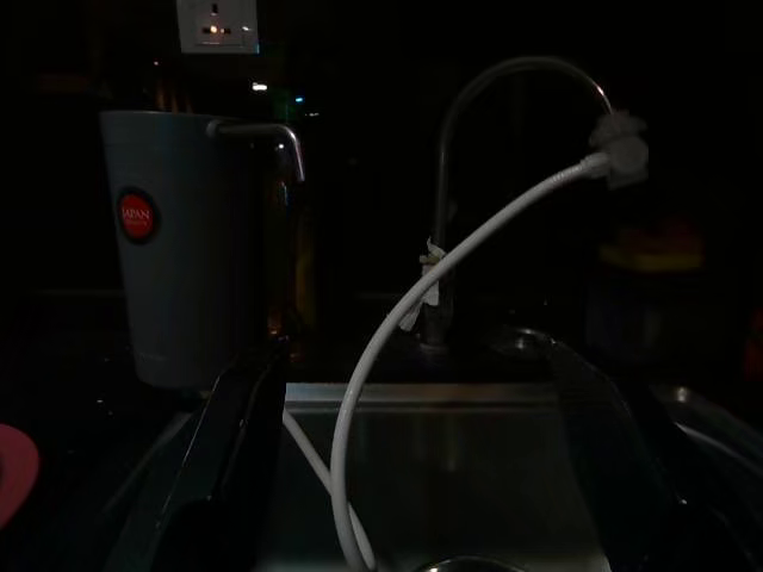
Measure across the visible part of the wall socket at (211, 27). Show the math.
Actual span ≈ 7.9 cm
Opposite edges: (179, 27), (255, 27)
Apparent span = 255 − 179 = 76 px
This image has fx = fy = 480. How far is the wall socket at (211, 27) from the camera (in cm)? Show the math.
Distance = focal length × actual span / apparent span = 480 × 7.9 / 76 = 49.9 cm
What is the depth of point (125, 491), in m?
0.355
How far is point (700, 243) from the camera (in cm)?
50.0
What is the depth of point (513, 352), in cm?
53.0
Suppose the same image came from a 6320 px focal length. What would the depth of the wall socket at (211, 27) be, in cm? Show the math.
Distance = focal length × actual span / apparent span = 6320 × 7.9 / 76 = 656.9 cm
